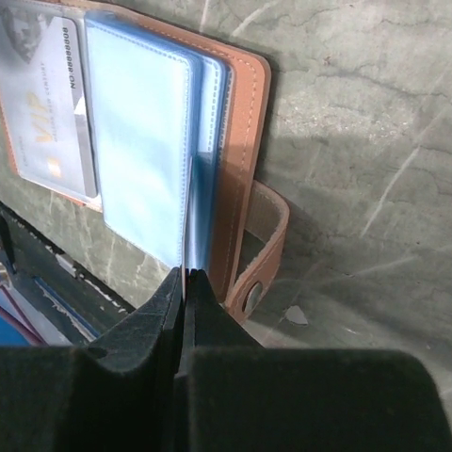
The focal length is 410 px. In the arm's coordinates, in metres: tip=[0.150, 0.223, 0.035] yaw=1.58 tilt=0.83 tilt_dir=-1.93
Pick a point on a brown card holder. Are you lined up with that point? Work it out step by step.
Brown card holder: at (250, 207)
Going straight down, the gripper lands at: (223, 253)
Offset right in the image ≈ 0.008 m
Offset up in the image ≈ 0.022 m
Image right, in the arm's axes = (cos(yaw), sin(yaw)) = (cos(1.58), sin(1.58)) = (-0.009, 1.000)
Image up, in the arm's axes = (-sin(yaw), cos(yaw)) = (-1.000, -0.009)
Move = offset right × image right + offset up × image up = 0.008 × (-0.009, 1.000) + 0.022 × (-1.000, -0.009) = (-0.022, 0.008) m
New position = tip + move = (0.150, 0.223) + (-0.022, 0.008) = (0.128, 0.231) m
Length of the move = √((-0.022)² + 0.008²) = 0.023 m
Lined up (within 0.02 m)? 0.023 ≥ 0.02, so no
